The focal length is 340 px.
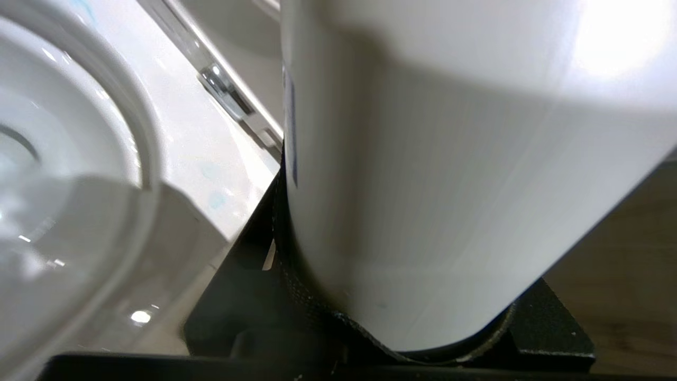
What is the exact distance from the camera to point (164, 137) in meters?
0.31

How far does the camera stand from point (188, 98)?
0.33 m

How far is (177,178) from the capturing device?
1.044 feet

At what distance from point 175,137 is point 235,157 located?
0.06 m

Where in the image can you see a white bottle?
[455,175]

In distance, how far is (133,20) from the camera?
1.001 ft

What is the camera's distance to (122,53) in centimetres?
29.6

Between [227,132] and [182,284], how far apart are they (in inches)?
6.15

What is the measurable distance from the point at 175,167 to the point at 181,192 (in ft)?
0.09

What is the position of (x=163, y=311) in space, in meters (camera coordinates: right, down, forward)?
(-0.160, 0.112, 0.309)

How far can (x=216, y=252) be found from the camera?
0.33 meters

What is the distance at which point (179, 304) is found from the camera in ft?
1.02

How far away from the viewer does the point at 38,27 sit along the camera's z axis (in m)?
0.27

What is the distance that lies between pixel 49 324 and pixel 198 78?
263 millimetres

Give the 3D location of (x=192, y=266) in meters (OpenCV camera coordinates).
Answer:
(-0.138, 0.074, 0.321)
